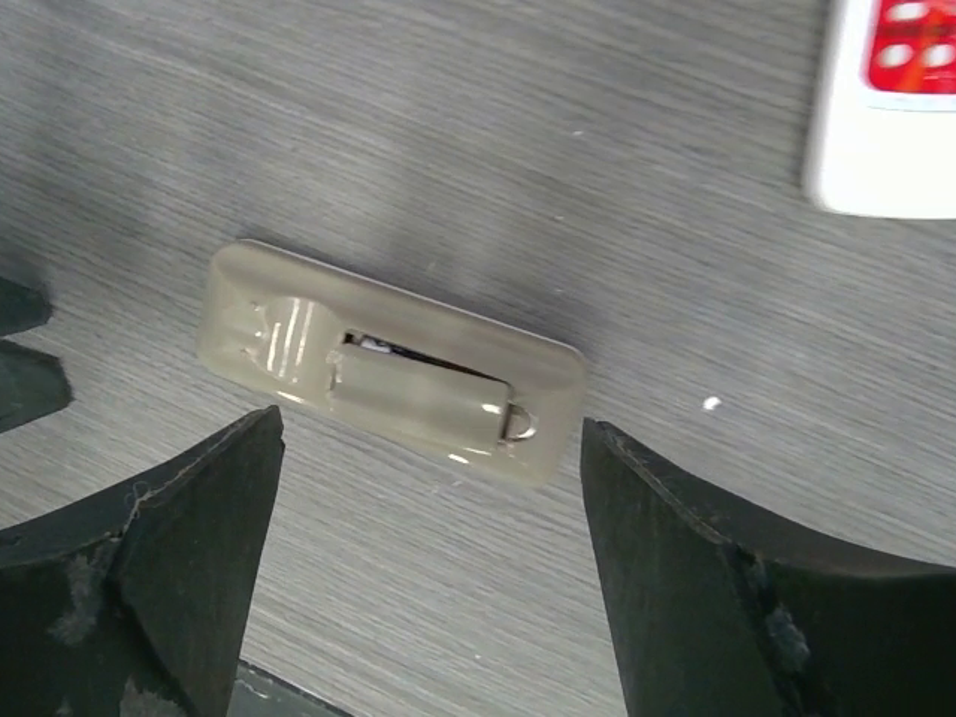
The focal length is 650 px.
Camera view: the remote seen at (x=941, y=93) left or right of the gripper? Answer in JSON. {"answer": "right"}
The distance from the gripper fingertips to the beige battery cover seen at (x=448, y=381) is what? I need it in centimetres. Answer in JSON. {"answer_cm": 5.2}
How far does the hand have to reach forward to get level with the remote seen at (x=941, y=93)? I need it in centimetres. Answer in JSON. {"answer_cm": 7.2}
